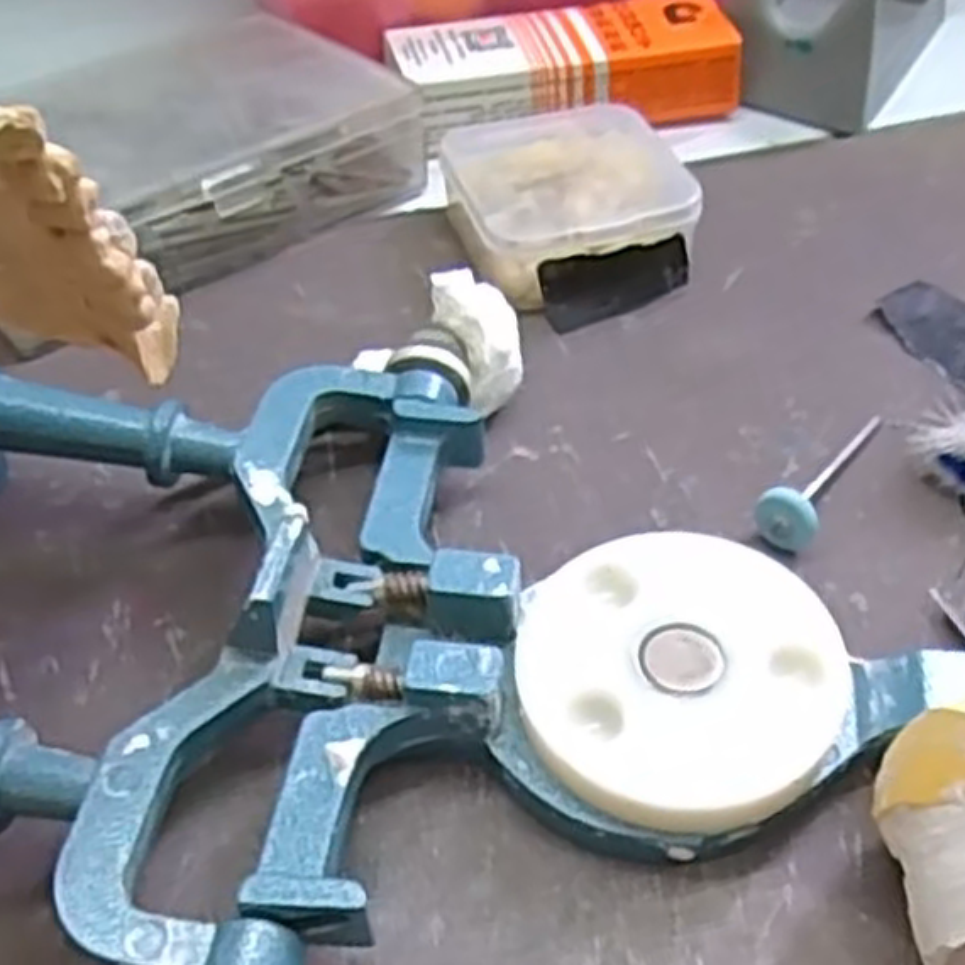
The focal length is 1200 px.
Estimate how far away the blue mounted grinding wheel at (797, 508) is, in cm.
24.8
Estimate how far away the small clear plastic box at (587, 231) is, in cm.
30.2
